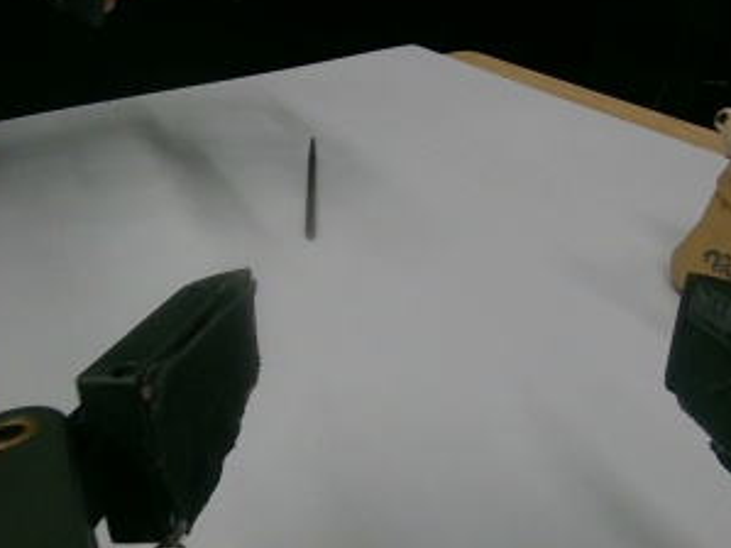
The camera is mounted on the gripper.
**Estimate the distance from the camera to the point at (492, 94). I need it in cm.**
54 centimeters

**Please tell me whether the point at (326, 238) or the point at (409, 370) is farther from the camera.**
the point at (326, 238)

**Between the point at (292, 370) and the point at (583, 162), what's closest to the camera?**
the point at (292, 370)

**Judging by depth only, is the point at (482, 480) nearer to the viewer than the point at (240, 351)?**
no

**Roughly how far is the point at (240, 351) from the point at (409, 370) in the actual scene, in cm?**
16 centimeters

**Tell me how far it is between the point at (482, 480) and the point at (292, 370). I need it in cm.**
10 centimeters

